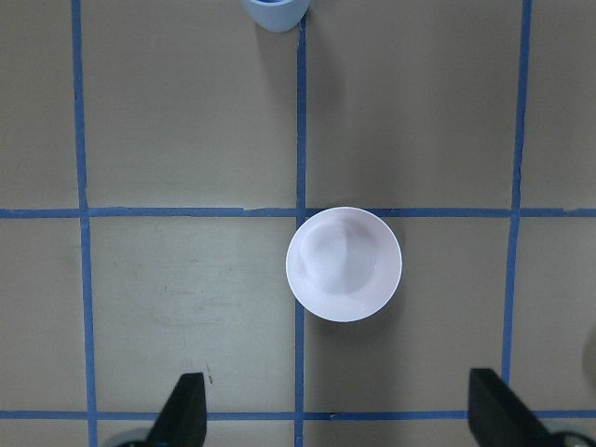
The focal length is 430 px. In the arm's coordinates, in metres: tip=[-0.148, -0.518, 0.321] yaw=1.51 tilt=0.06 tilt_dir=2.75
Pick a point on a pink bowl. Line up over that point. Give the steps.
Pink bowl: pixel (345, 264)
Going straight down, the gripper lands at: (309, 259)
Gap right in the image ≈ 0.040 m
Gap up in the image ≈ -0.008 m
Image right, in the arm's axes = (cos(yaw), sin(yaw)) = (cos(1.51), sin(1.51)) = (0.061, 0.998)
Image up, in the arm's axes = (-sin(yaw), cos(yaw)) = (-0.998, 0.061)
Move = gap right * image right + gap up * image up = 0.040 * (0.061, 0.998) + (-0.008) * (-0.998, 0.061) = (0.010, 0.039) m
Goal = tip + move = (-0.148, -0.518) + (0.010, 0.039) = (-0.138, -0.479) m
Length of the move = sqrt(0.010^2 + 0.039^2) = 0.040 m
Lined up before moving (within 0.02 m)? 0.040 >= 0.02, so no
